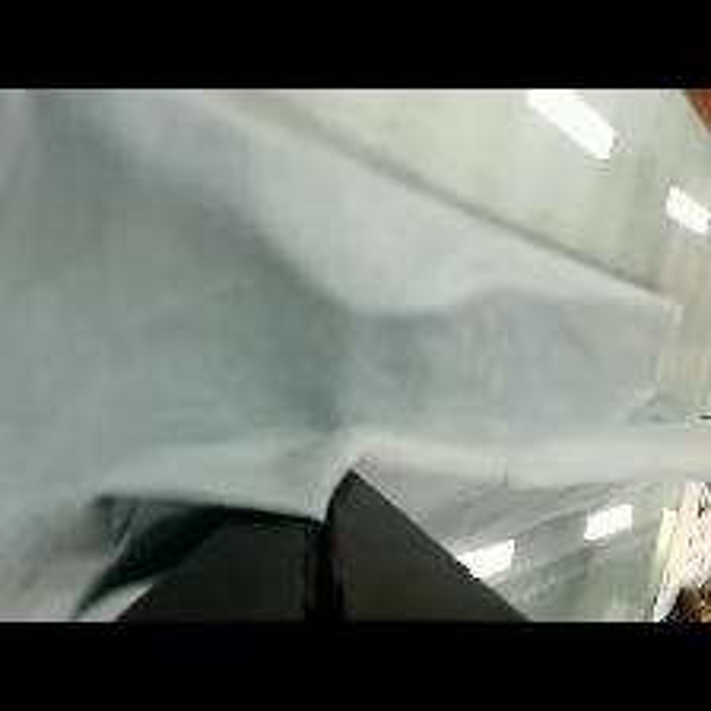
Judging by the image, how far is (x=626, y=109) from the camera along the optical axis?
1.605 feet

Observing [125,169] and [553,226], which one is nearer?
[125,169]

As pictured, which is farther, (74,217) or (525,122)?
(525,122)

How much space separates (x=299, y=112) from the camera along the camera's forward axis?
0.265m

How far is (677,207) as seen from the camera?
619 mm

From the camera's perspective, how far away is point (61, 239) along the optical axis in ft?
0.670

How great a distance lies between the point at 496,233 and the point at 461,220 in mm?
37

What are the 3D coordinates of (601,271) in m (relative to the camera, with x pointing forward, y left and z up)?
(0.521, -0.184, 0.066)

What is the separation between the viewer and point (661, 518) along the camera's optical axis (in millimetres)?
798

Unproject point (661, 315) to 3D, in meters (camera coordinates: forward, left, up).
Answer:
(0.615, -0.266, 0.042)

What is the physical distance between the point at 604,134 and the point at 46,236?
0.382m

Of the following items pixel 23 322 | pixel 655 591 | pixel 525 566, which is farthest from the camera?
pixel 655 591

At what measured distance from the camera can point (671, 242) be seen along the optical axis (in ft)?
2.055

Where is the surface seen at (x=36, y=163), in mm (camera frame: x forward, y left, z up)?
(194, 75, 52)

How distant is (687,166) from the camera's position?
0.613 metres

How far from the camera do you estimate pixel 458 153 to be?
1.145 feet

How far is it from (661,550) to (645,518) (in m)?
0.105

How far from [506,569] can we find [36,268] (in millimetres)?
396

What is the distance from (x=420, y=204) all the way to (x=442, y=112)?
0.136 ft

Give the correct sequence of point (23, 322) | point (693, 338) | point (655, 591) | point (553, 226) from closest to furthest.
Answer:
point (23, 322) < point (553, 226) < point (693, 338) < point (655, 591)

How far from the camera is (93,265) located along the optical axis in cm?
21.3

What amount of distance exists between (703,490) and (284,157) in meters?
0.851

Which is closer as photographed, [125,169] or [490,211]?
[125,169]
